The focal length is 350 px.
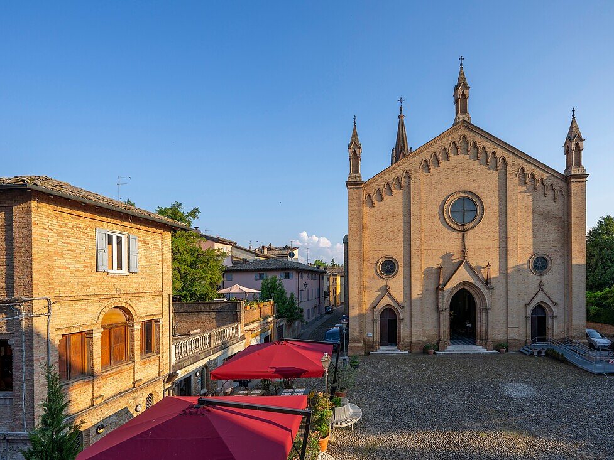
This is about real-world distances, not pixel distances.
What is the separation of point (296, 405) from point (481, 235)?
884 inches

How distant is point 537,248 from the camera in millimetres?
25063

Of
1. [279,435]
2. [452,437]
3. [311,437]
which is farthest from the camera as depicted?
[452,437]

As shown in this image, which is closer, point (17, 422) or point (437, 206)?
point (17, 422)

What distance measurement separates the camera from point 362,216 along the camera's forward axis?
84.1 ft

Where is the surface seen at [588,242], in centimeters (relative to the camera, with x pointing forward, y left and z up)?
(3799, -3030, -136)

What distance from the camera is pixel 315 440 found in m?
8.76

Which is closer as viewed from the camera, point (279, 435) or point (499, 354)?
point (279, 435)

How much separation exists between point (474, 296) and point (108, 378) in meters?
23.7

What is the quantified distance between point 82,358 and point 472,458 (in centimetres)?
1173

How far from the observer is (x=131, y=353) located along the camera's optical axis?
12.2m

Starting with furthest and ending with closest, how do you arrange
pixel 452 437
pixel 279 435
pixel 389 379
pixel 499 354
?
pixel 499 354, pixel 389 379, pixel 452 437, pixel 279 435

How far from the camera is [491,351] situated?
973 inches

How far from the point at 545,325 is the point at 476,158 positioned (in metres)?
12.9

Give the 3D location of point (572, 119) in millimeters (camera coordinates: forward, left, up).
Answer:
(25094, -18898, 7860)

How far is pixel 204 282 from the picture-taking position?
26.4m

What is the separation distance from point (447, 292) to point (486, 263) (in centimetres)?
356

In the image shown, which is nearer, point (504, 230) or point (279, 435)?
point (279, 435)

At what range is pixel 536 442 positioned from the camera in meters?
11.1

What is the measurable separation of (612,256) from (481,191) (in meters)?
22.3

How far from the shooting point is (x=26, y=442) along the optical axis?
8847 mm

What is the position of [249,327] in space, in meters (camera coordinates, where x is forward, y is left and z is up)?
(21.67, 3.54, -6.06)

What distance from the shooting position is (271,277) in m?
30.9
